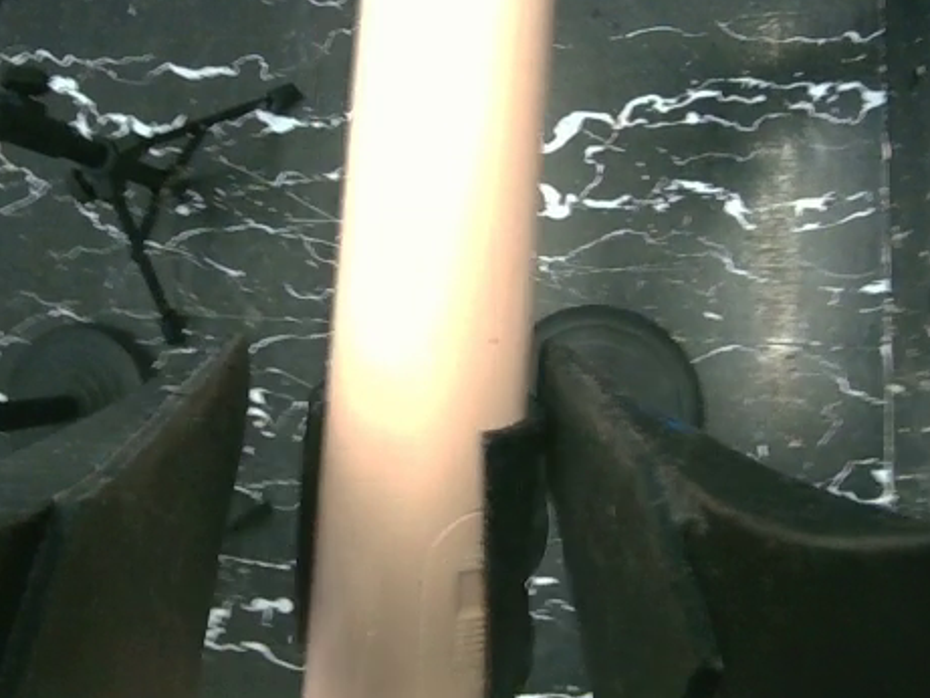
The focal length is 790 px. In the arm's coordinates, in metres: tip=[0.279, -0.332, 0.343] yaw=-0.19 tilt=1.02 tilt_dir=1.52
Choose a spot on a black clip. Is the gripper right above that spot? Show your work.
Black clip: pixel (509, 559)
Where the gripper would land: (390, 359)
Offset right in the picture ≈ 0.023 m
Offset up in the picture ≈ -0.031 m
Picture right, in the arm's axes = (cos(yaw), sin(yaw)) = (cos(-0.19), sin(-0.19)) = (0.982, -0.189)
Picture up, in the arm's axes = (-sin(yaw), cos(yaw)) = (0.189, 0.982)
Move = offset right · picture right + offset up · picture up = 0.023 · (0.982, -0.189) + (-0.031) · (0.189, 0.982) = (0.017, -0.035) m
Goal = tip + move = (0.279, -0.332) + (0.017, -0.035) = (0.296, -0.367) m
Length of the move = √(0.017² + (-0.035)²) = 0.039 m
Lined up (within 0.02 m)? 0.039 ≥ 0.02, so no
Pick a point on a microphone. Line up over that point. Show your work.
Microphone: pixel (436, 136)
Where the gripper would land: (390, 359)
Offset right in the picture ≈ 0.014 m
Offset up in the picture ≈ 0.031 m
Picture right, in the arm's axes = (cos(yaw), sin(yaw)) = (cos(-0.19), sin(-0.19)) = (0.982, -0.189)
Picture up, in the arm's axes = (-sin(yaw), cos(yaw)) = (0.189, 0.982)
Move = offset right · picture right + offset up · picture up = 0.014 · (0.982, -0.189) + 0.031 · (0.189, 0.982) = (0.020, 0.028) m
Goal = tip + move = (0.279, -0.332) + (0.020, 0.028) = (0.299, -0.304) m
Length of the move = √(0.020² + 0.028²) = 0.034 m
Lined up before the move (within 0.02 m)? 0.034 ≥ 0.02, so no
